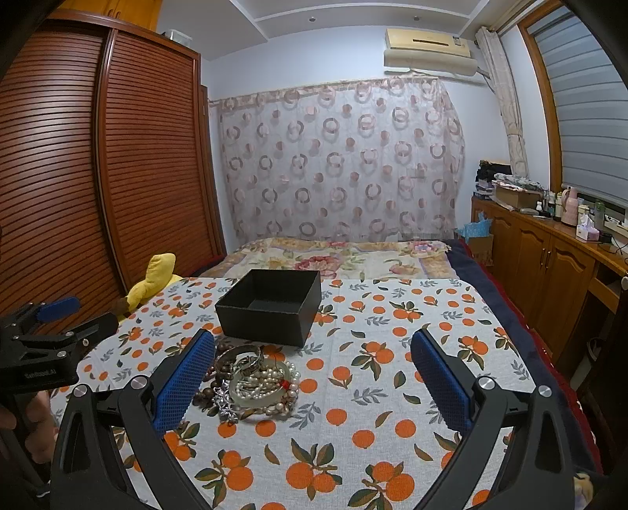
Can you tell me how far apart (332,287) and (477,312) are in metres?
0.271

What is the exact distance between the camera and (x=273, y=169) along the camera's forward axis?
2.133 meters

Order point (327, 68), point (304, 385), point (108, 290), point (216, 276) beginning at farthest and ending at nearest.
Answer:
point (327, 68) > point (216, 276) > point (108, 290) > point (304, 385)

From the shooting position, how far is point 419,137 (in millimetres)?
1763

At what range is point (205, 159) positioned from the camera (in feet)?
4.227

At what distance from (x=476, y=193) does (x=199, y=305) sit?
235.4 centimetres

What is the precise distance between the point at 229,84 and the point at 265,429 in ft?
8.967

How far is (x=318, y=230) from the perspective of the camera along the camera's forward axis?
228.5cm

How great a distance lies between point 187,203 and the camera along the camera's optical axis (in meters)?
1.183

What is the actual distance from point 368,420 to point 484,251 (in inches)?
73.40

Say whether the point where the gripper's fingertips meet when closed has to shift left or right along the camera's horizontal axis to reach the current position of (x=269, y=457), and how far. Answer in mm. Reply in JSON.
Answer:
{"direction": "left", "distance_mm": 40}

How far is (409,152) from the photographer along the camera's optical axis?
1.842m

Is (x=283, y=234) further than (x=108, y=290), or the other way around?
(x=283, y=234)

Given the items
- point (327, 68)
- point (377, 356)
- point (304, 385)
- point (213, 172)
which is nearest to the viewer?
point (304, 385)

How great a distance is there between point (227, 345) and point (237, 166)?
223.2 cm

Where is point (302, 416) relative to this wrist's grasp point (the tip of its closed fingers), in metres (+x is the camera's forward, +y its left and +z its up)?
(0.084, 0.011, -0.118)

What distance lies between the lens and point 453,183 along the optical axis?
1827 mm

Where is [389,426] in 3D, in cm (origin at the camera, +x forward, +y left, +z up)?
(18.8, -7.5, -15.7)

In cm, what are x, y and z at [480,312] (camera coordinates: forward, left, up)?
(32.2, -27.6, -7.9)

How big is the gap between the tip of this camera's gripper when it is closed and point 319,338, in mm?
209

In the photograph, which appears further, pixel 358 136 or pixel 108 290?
pixel 358 136

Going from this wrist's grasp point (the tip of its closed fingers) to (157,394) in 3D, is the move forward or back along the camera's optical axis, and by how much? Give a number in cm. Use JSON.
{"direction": "back", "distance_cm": 6.8}

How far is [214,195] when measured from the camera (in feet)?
6.733

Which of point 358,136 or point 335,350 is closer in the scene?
point 335,350

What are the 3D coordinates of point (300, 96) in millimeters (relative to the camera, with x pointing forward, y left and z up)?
(1825, 114, 1543)

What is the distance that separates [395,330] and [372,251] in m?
1.116

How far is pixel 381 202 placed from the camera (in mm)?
2076
